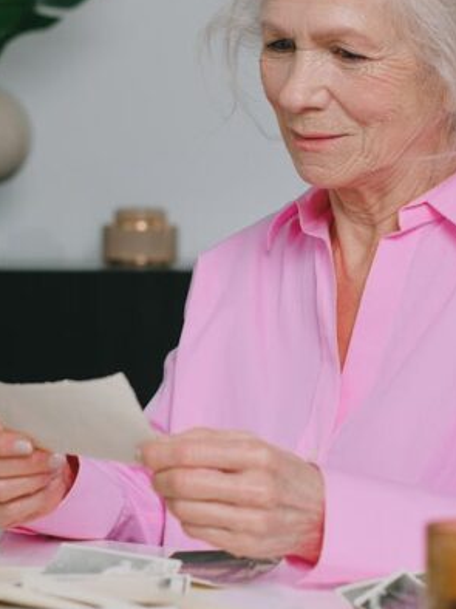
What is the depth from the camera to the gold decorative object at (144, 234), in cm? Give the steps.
Opposite edges: (101, 237), (178, 237)
Physical size parallel to the image plane: about 15.3 cm
Apparent size = 178 - 101 = 77 px
Focal length: about 1800 px
Distance = focal length * physical size / apparent size = 1800 * 15.3 / 77 = 357.7 cm
